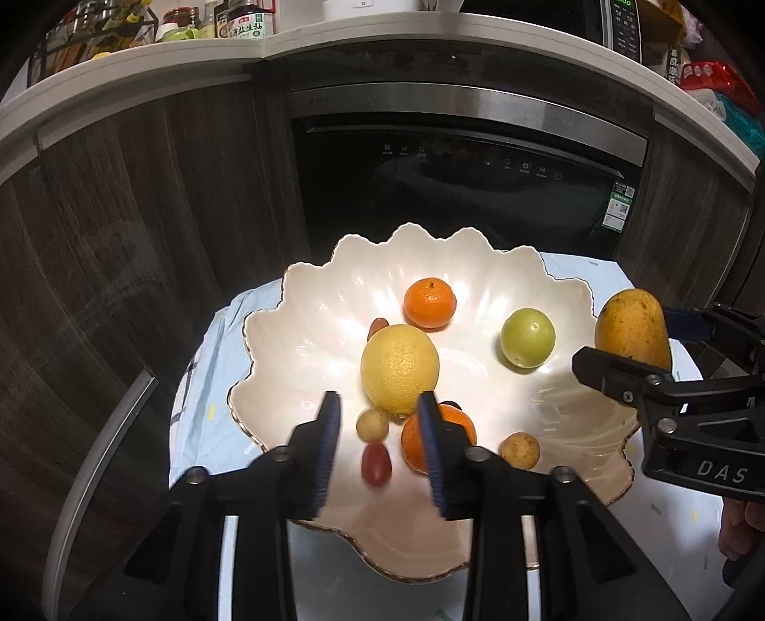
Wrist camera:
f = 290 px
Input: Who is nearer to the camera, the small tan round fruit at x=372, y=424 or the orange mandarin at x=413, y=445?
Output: The orange mandarin
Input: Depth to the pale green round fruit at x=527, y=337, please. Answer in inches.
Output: Approx. 8.0 in
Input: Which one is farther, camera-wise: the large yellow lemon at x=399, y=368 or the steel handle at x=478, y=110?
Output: The steel handle
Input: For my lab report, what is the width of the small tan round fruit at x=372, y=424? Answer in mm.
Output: Approx. 23 mm
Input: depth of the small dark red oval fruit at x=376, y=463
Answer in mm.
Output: Approx. 165 mm
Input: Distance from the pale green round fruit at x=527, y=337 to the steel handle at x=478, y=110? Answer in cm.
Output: Approx. 33.4 cm
